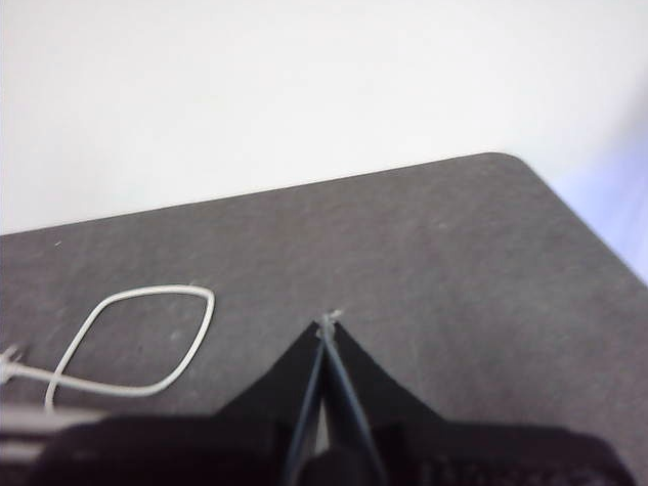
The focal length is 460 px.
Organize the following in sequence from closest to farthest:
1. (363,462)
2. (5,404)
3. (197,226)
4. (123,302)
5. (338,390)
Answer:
(363,462) < (338,390) < (5,404) < (123,302) < (197,226)

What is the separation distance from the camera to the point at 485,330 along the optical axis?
507mm

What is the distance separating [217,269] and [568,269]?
44.7 cm

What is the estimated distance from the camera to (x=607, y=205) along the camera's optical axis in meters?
0.92

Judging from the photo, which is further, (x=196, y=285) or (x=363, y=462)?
(x=196, y=285)

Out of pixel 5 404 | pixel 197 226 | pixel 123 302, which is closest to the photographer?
pixel 5 404

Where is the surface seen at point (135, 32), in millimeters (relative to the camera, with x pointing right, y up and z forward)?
(-231, 259, 572)

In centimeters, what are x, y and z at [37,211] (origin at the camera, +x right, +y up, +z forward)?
(-42.9, 4.8, 70.2)

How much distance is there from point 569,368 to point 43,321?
1.975 feet

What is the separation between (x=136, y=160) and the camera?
2.231ft

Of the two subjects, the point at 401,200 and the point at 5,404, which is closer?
the point at 5,404

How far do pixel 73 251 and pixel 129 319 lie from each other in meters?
0.19

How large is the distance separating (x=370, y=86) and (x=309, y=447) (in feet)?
2.08

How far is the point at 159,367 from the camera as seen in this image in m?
0.51

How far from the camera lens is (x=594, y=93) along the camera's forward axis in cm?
74.4

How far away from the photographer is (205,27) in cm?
58.3

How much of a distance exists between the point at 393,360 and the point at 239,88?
16.43 inches

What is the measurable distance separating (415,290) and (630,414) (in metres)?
0.24

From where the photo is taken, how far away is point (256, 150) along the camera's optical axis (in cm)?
70.6

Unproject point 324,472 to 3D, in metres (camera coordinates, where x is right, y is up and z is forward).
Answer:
(0.000, -0.043, 0.086)

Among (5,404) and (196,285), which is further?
(196,285)

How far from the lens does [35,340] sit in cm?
55.4

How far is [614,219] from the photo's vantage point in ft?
3.14
